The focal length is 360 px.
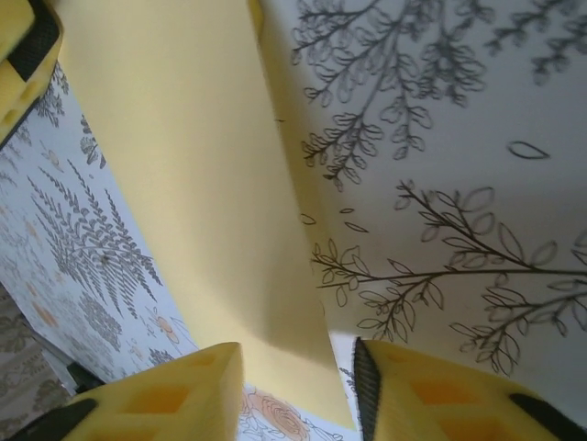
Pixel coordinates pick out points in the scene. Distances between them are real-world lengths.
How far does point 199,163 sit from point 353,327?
0.065 meters

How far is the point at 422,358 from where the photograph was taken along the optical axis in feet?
0.251

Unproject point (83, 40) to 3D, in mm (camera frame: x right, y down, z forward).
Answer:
(-67, -57, 112)

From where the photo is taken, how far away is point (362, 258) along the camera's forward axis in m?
0.087

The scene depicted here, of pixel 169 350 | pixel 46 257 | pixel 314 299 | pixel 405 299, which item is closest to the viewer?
pixel 405 299

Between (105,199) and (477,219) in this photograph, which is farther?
(105,199)

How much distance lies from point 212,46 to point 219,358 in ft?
0.232

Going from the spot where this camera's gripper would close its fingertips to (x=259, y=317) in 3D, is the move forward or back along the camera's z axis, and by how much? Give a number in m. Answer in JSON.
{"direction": "forward", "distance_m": 0.033}

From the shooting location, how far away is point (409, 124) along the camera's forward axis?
0.214 feet

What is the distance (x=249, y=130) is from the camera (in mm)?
89

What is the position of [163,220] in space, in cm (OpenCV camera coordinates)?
(-5.0, 0.0, 13.6)

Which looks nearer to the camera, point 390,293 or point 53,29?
point 390,293

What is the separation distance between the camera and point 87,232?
19.4 cm

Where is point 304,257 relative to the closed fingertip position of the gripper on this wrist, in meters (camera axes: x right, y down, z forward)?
(0.001, -0.025, 0.005)

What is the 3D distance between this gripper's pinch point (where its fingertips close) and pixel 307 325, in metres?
0.019

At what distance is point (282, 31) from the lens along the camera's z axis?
2.80 inches

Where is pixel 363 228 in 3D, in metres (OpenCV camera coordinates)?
(0.015, 0.002, 0.082)

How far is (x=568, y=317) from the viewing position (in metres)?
0.064

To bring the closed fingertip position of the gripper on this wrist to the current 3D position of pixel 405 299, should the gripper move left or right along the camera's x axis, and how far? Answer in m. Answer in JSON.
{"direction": "right", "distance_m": 0.025}

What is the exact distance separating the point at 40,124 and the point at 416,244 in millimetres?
175

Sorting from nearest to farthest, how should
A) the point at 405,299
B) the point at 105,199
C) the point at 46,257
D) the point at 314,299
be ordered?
the point at 405,299
the point at 314,299
the point at 105,199
the point at 46,257

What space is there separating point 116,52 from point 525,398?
131 mm

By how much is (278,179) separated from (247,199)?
0.015 m

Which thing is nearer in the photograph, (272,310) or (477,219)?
(477,219)

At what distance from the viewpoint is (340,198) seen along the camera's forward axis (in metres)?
0.082

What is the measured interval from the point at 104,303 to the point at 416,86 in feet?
0.816

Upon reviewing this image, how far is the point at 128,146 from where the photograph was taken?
0.126m
